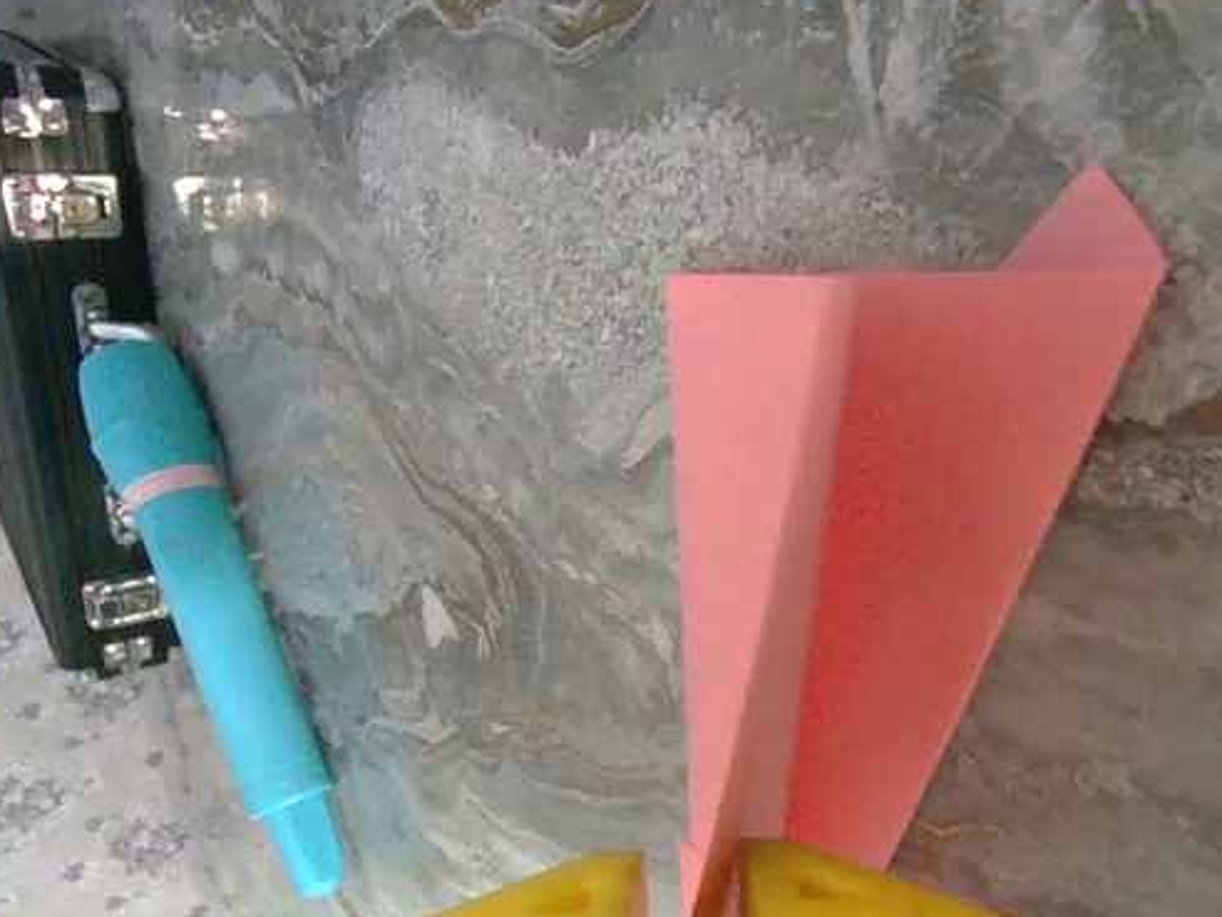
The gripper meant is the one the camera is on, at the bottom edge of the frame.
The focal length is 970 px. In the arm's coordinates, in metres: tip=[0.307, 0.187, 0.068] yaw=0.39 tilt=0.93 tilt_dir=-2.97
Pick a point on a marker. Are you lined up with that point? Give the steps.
Marker: pixel (209, 600)
Going straight down, the gripper lands at: (1023, 728)
Gap right in the image ≈ -0.331 m
Gap up in the image ≈ -0.064 m, after correcting for the viewing angle (in raw pixels, the point is above the landing spot)
Image right, in the arm's axes = (cos(yaw), sin(yaw)) = (cos(0.39), sin(0.39)) = (0.925, 0.380)
Image up, in the arm's axes = (-sin(yaw), cos(yaw)) = (-0.380, 0.925)
Move = gap right × image right + gap up × image up = -0.331 × (0.925, 0.380) + (-0.064) × (-0.380, 0.925) = (-0.282, -0.185) m
New position = tip + move = (0.307, 0.187) + (-0.282, -0.185) = (0.025, 0.002) m
Distance to move = √((-0.282)² + (-0.185)²) = 0.337 m
Lined up (within 0.02 m)? 0.337 ≥ 0.02, so no
